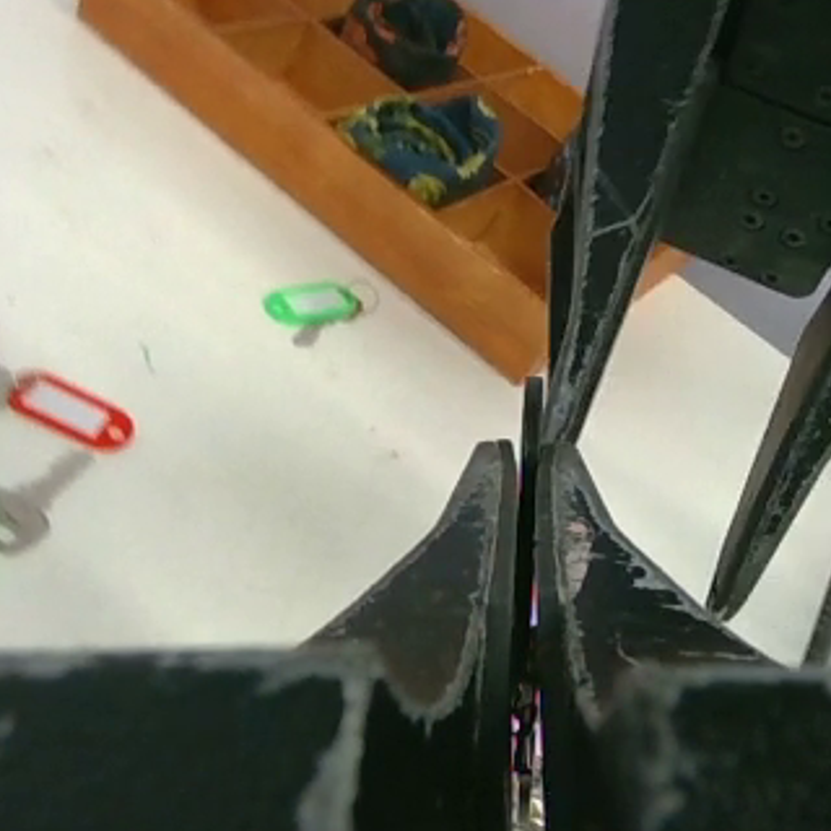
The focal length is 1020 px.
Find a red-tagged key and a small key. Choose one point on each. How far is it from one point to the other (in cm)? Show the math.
Red-tagged key: pixel (42, 398), depth ≈ 38.4 cm
Small key: pixel (19, 528), depth ≈ 34.1 cm
Offset in the image plane ≈ 4.3 cm
Depth offset = 38.4 - 34.1 = 4.3 cm
Straight-line distance = √(offset in the image plane² + depth offset²) = √(4.3² + 4.3²) = 6.1 cm
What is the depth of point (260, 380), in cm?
44.7
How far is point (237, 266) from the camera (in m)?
0.50
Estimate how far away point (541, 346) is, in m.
0.52
